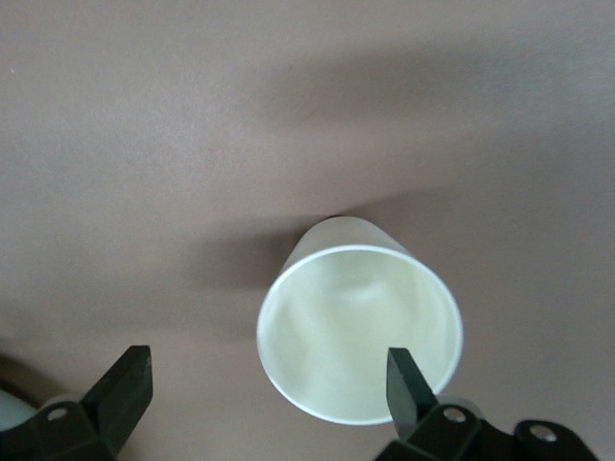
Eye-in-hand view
remaining gripper advance to the white cup at (351, 296)? Give it in m. Round it. 0.06 meters
Tell me which way, left or right, the TCP should go for the white cup at (351, 296). right
